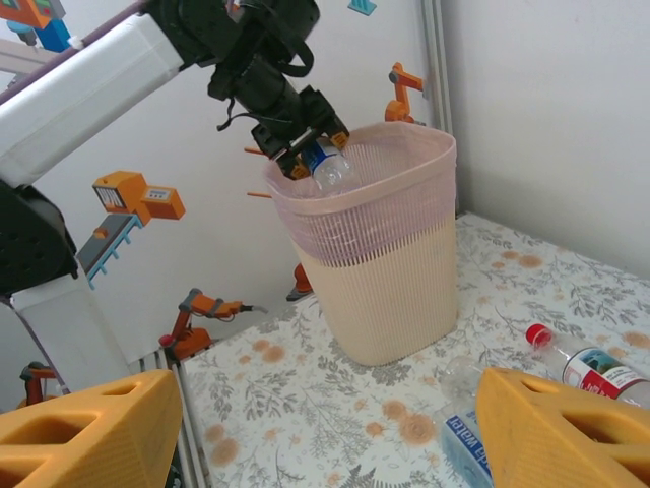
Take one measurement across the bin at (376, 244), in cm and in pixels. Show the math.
Physical span ≈ 36.1 cm
Edges: (350, 135), (428, 344)
Span in the image = √((428 - 350)² + (344 - 135)²) = 223 px
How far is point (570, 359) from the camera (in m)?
0.48
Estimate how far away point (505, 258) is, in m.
0.77
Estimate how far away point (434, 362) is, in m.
0.60
